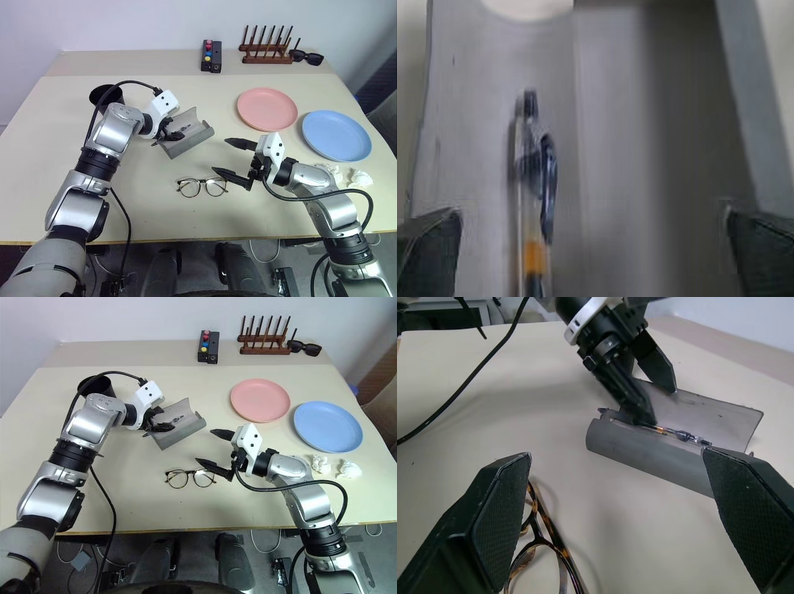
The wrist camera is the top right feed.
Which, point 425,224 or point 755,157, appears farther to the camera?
point 755,157

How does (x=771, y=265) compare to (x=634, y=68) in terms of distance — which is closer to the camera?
(x=771, y=265)

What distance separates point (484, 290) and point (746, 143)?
0.087 metres

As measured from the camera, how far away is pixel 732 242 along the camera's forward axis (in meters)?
0.100

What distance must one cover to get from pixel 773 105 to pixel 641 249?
0.057 meters

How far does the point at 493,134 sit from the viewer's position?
0.520 feet

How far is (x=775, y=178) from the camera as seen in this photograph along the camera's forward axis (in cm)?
12.3

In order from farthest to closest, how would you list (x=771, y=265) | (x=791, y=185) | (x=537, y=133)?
(x=537, y=133) > (x=791, y=185) > (x=771, y=265)

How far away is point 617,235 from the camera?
147mm

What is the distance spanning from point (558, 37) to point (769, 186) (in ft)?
0.317

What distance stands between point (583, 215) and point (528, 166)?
25 millimetres

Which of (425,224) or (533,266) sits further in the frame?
(533,266)

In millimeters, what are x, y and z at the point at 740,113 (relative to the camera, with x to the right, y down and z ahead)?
(40, -9, 132)

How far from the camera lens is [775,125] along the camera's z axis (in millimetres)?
131

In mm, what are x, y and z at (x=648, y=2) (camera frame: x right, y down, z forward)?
(20, -55, 178)

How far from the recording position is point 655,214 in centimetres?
14.9

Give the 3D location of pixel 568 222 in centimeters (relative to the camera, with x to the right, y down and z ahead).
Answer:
(-0.9, 2.4, 14.9)

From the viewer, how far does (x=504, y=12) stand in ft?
0.620

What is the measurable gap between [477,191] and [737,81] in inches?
3.39

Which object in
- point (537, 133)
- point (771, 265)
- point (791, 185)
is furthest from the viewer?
point (537, 133)

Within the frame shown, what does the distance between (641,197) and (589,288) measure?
34mm

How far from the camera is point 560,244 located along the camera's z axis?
0.146 m

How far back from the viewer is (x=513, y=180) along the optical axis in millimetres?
153
